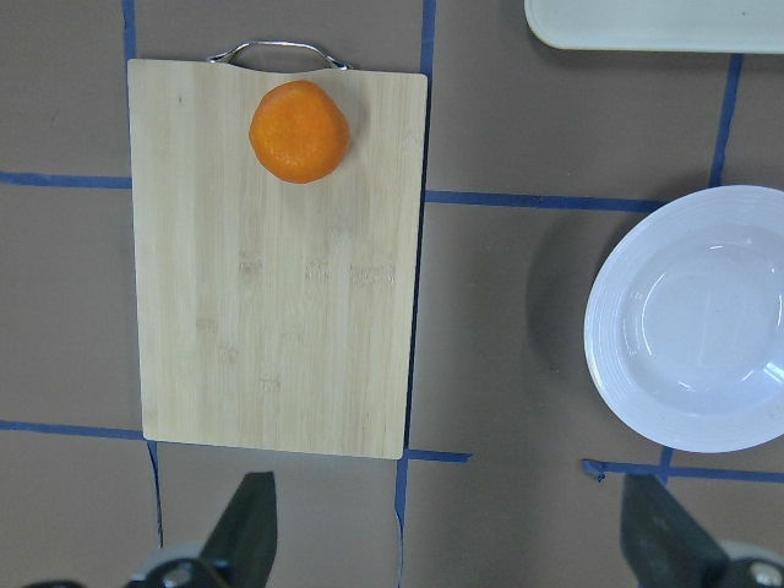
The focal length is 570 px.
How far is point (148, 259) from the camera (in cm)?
49.0
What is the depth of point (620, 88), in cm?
45.1
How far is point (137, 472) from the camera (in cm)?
55.3
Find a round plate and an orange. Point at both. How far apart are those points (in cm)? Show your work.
Round plate: pixel (684, 330), depth ≈ 48.6 cm
Orange: pixel (298, 134), depth ≈ 39.5 cm
Offset across the image ≈ 34.5 cm
Depth offset = 48.6 − 39.5 = 9.1 cm
Distance = √(offset across the image² + depth offset²) = √(34.5² + 9.1²) = 35.7 cm
